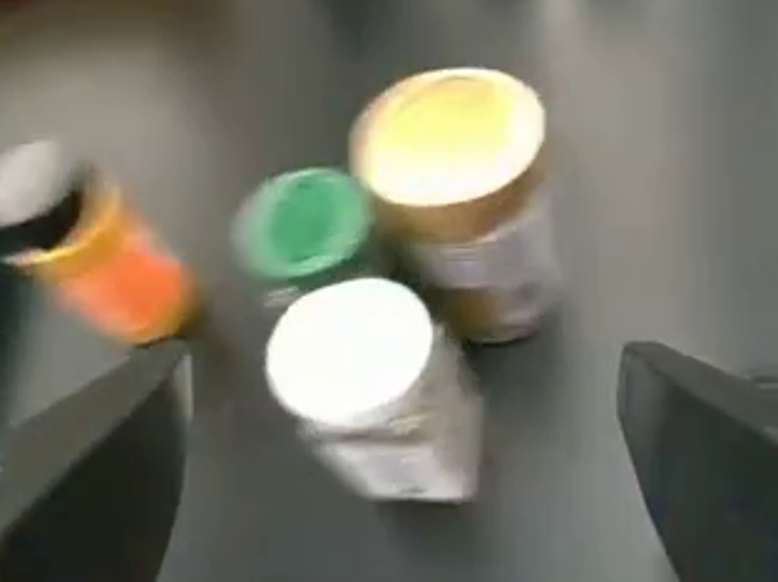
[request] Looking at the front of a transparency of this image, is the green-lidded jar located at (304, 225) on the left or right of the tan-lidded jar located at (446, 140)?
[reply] left
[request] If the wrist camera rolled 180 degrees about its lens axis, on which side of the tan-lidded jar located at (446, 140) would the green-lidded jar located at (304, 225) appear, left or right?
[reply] right
